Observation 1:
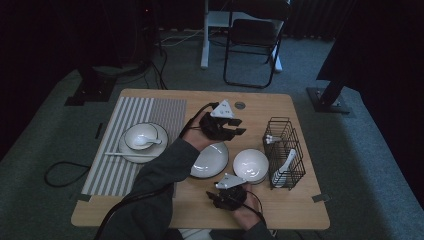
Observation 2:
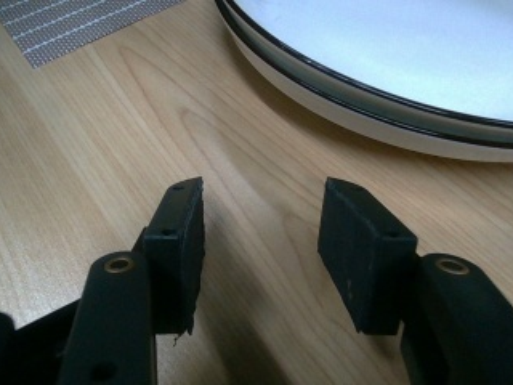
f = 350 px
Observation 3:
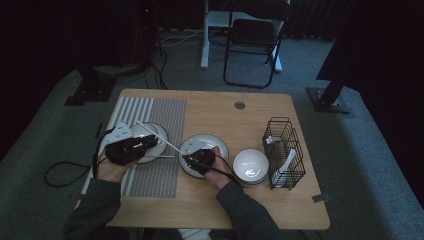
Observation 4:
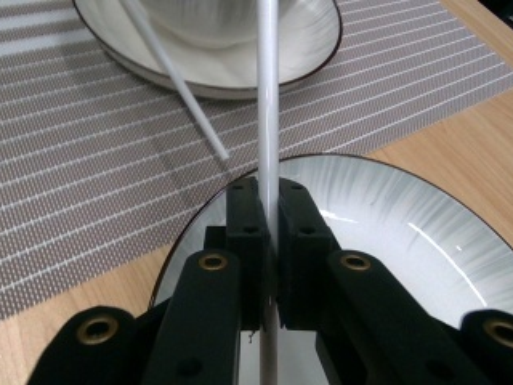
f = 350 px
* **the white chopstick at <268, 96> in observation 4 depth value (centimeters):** 9.0
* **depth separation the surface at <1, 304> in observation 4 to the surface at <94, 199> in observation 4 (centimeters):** 3.3
